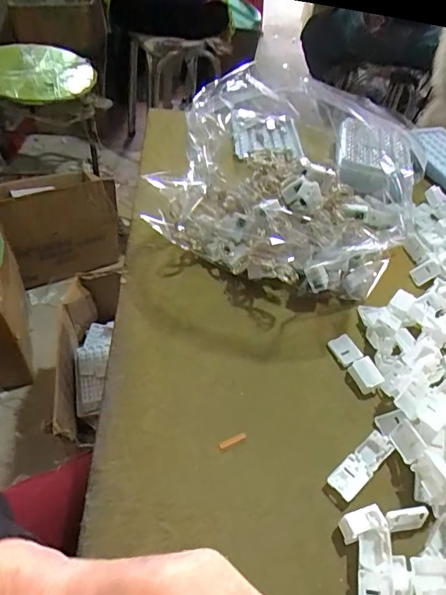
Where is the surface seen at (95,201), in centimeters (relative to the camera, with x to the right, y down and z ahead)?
(-34.8, -26.1, 122.0)

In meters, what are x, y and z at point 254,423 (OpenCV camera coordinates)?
(0.023, 0.093, 0.332)

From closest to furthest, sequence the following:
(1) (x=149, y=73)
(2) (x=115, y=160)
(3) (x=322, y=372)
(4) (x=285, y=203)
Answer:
(3) (x=322, y=372)
(4) (x=285, y=203)
(1) (x=149, y=73)
(2) (x=115, y=160)

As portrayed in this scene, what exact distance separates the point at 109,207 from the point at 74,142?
1.699ft

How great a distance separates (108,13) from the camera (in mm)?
1231

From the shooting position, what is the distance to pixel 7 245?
1156 millimetres

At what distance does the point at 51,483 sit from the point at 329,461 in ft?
0.684

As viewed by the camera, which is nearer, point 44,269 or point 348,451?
point 348,451

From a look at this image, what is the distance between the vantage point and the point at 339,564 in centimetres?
27.7

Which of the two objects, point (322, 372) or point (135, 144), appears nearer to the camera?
point (322, 372)

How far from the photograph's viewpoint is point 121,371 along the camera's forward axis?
0.347 metres

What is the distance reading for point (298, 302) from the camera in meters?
0.420

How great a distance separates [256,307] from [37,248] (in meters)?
0.991

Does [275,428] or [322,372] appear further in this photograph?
[322,372]

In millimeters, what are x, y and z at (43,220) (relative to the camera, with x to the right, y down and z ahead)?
(-476, -204, 1192)

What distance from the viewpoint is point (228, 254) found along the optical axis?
0.430 metres

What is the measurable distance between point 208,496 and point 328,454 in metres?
0.091

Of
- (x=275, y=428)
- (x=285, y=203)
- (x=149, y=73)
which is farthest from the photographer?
(x=149, y=73)

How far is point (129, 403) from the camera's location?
0.330m

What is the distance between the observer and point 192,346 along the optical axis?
1.227 feet

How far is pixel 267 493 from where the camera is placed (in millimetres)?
294

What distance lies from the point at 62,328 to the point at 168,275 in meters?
0.541

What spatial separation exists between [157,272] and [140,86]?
61.98 inches
